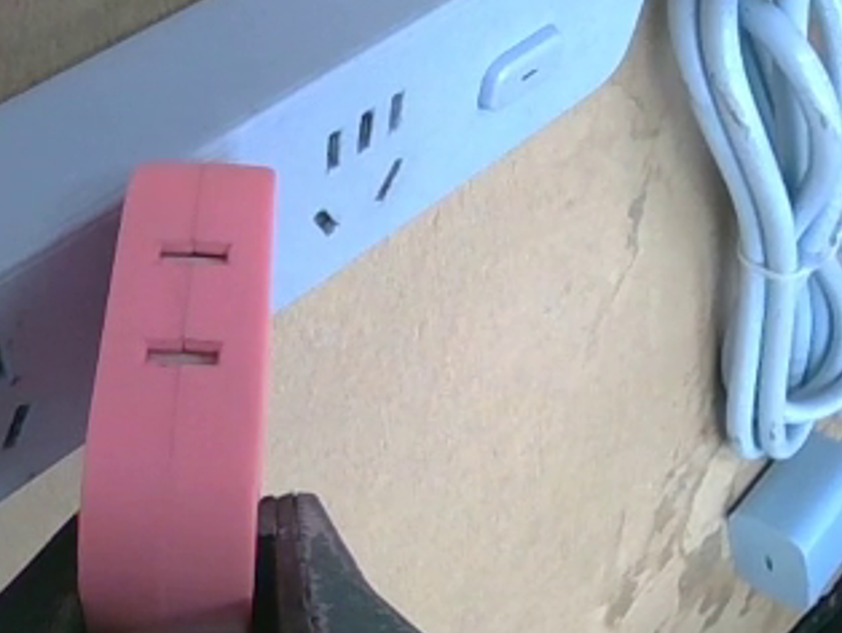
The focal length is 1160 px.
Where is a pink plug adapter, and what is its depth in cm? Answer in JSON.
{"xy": [178, 400], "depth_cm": 10.8}
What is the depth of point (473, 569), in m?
0.29
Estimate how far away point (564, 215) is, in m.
0.27
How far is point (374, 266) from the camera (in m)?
0.23
